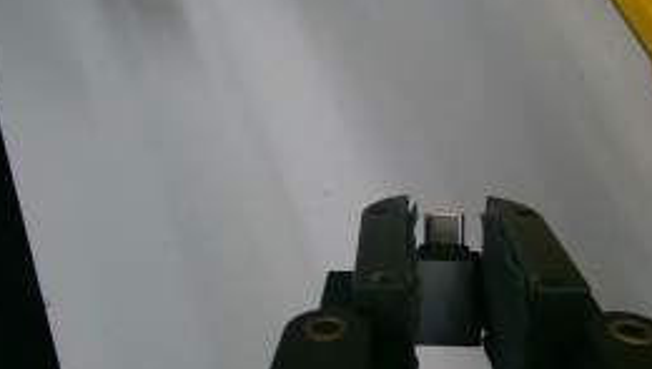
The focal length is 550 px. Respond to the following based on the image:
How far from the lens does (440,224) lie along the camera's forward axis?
0.094 metres

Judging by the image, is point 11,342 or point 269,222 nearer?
point 269,222

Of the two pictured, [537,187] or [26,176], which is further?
[26,176]

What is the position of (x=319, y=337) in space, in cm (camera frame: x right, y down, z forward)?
(-0.1, 1.9, 6.8)

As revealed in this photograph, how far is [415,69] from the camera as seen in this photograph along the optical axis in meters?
0.255

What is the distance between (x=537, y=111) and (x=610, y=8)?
6.5cm

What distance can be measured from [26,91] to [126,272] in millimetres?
109

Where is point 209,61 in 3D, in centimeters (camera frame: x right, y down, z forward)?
(-5.5, -5.9, 27.5)

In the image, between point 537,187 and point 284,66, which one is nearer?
point 537,187

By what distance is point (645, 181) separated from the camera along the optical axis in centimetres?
21.9

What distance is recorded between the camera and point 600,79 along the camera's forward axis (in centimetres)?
23.7

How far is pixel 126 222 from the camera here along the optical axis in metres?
0.256

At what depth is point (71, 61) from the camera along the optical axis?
0.944 feet

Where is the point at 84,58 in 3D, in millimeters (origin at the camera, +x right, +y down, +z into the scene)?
(-118, -62, 287)

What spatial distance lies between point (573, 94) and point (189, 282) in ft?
0.621

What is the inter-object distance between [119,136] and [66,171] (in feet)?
0.093

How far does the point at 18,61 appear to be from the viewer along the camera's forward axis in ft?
0.957

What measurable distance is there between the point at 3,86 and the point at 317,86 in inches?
6.10

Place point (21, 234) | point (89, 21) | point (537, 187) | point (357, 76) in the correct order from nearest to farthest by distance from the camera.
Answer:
1. point (537, 187)
2. point (357, 76)
3. point (89, 21)
4. point (21, 234)

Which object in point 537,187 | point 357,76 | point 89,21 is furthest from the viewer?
point 89,21

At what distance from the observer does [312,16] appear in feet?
0.896

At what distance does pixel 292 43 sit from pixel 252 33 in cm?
2.1

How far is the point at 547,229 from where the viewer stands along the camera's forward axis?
8.6 centimetres
